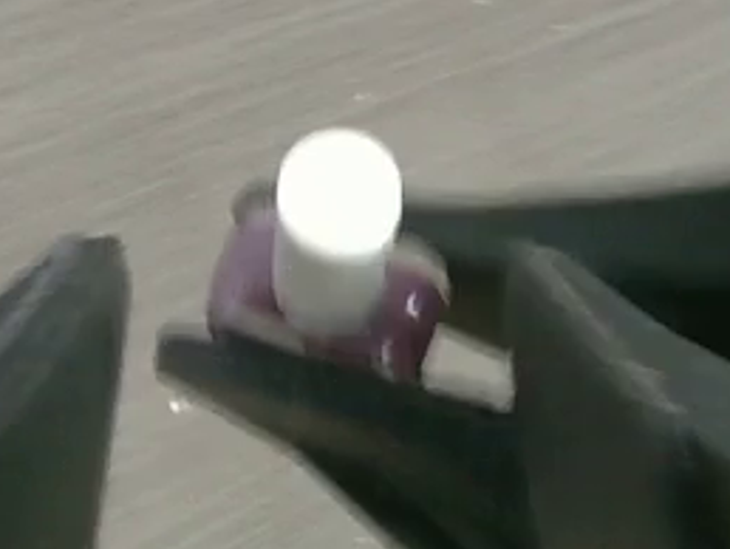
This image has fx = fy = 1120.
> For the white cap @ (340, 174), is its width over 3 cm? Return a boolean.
false
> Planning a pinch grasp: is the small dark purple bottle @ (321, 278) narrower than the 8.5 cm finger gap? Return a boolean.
true
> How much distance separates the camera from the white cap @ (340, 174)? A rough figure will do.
14 cm
